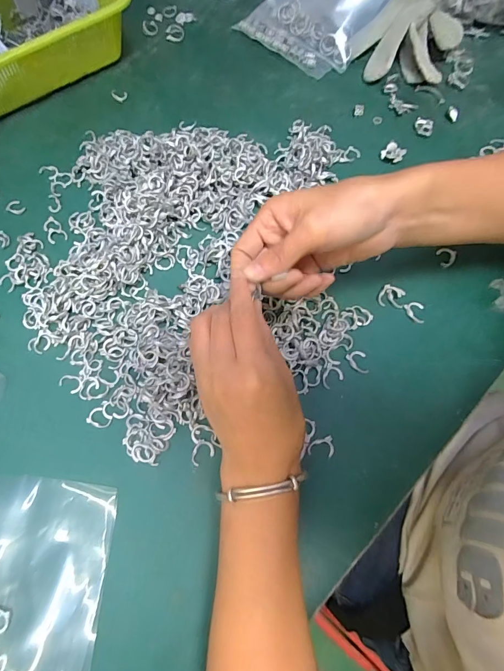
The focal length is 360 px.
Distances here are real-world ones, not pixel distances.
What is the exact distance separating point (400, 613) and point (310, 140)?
484 mm

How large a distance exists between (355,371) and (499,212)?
153 millimetres

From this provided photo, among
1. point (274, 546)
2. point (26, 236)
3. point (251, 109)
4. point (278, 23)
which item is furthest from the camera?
point (278, 23)

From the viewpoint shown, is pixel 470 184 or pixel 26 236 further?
pixel 26 236

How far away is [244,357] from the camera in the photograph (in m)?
0.21

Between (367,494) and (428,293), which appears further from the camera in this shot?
(428,293)

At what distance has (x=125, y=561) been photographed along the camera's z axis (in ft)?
0.86

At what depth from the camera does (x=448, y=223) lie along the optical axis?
275mm

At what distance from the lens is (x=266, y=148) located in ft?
1.42

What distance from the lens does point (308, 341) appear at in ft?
1.12

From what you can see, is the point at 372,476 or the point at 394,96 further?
the point at 394,96

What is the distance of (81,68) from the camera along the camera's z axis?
0.43 metres

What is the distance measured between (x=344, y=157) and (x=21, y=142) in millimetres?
377

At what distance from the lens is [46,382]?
30.6cm

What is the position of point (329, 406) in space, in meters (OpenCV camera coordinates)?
(0.062, 0.063, 0.327)

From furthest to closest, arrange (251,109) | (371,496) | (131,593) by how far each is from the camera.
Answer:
1. (251,109)
2. (371,496)
3. (131,593)

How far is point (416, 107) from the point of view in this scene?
0.47m

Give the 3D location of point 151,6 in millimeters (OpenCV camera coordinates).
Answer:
(-150, -468, 509)

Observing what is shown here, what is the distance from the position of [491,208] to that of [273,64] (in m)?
0.36

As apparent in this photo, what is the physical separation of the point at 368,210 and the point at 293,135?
26.4 centimetres

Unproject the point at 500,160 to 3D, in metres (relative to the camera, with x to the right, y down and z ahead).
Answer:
(0.162, -0.118, 0.278)

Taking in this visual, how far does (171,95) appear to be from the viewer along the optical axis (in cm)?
44.8
